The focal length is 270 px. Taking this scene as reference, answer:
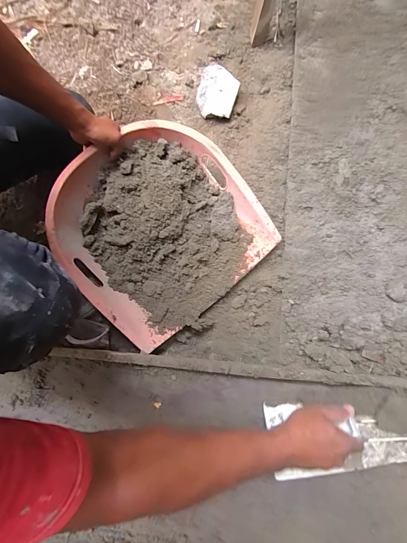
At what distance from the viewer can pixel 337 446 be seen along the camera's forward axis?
1.240 ft

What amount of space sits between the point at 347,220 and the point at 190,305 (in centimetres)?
38.3

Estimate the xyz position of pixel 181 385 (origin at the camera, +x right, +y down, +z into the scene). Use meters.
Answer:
(-0.044, 0.224, 0.536)

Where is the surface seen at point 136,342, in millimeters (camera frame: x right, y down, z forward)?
(-138, 146, 563)

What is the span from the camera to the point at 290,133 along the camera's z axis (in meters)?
0.656

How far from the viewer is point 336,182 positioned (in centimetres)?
59.3

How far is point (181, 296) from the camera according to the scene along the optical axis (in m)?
0.602

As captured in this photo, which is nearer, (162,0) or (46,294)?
(46,294)

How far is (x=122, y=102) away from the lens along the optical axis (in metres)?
0.750

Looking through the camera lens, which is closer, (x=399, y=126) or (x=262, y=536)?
(x=262, y=536)

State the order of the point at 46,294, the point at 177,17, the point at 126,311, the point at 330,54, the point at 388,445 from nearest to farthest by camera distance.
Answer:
the point at 46,294, the point at 388,445, the point at 126,311, the point at 330,54, the point at 177,17

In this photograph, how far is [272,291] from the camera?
1.963 ft

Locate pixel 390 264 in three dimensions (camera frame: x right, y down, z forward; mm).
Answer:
(370, -15, 537)

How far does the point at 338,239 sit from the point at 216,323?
31.8cm

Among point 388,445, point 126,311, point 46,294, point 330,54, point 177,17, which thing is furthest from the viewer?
point 177,17

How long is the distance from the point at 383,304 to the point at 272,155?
1.374ft

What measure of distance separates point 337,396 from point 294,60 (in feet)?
2.611

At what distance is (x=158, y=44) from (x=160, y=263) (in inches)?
26.47

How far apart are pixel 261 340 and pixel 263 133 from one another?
1.682ft

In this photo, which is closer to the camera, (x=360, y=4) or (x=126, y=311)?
(x=126, y=311)

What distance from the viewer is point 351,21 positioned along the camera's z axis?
2.232 feet

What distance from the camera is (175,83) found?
2.521 feet

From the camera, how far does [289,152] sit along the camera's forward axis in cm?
65.0
